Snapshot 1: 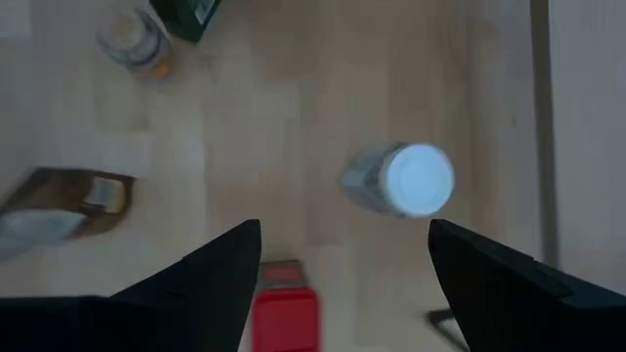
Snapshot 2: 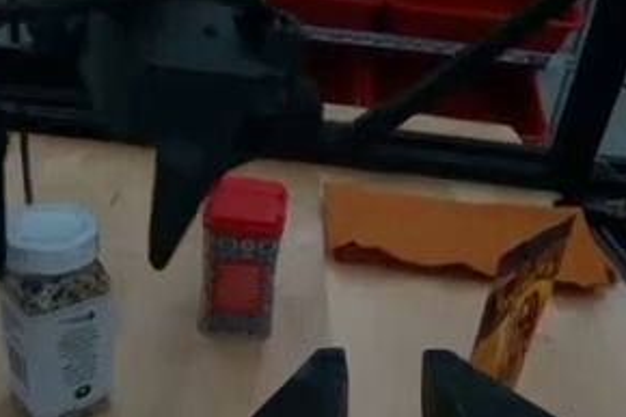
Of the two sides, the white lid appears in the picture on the left.
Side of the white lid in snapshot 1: right.
